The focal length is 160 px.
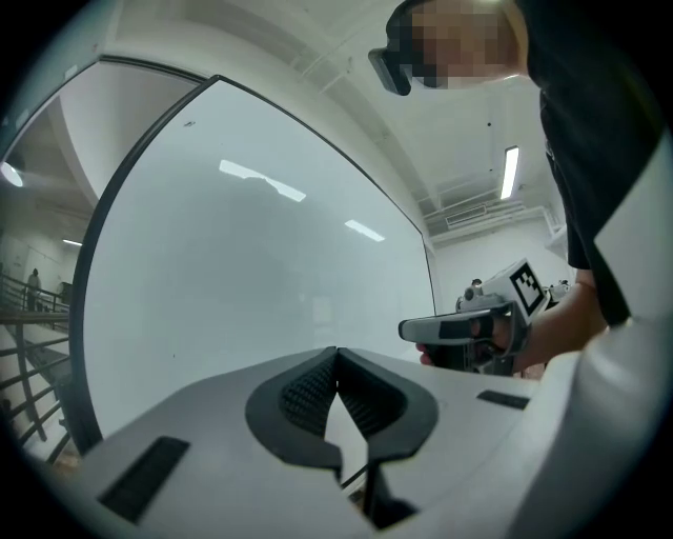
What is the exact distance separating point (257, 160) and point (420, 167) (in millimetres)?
2833

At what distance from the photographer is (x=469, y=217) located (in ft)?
8.443

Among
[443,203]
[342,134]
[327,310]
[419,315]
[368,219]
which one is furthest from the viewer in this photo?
[443,203]

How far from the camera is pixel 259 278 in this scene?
0.205 m

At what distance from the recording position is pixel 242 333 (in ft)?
0.574

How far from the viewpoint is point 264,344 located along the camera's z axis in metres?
0.192

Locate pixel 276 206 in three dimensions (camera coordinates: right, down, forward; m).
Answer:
(-0.099, -0.103, 0.243)

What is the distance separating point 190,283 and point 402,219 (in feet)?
2.603

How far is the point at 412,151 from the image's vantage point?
186.7 cm

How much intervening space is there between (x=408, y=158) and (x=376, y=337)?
105.57 inches

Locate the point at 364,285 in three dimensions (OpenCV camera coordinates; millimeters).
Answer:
(69, 40, 381)

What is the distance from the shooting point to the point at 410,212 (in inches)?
95.36

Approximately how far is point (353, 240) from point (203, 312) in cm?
32.9

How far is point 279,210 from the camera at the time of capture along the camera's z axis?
0.247m

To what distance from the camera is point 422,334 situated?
15.6 centimetres

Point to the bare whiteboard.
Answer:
[242, 274]

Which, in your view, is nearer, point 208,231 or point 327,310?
point 208,231

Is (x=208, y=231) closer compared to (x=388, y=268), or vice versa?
(x=208, y=231)
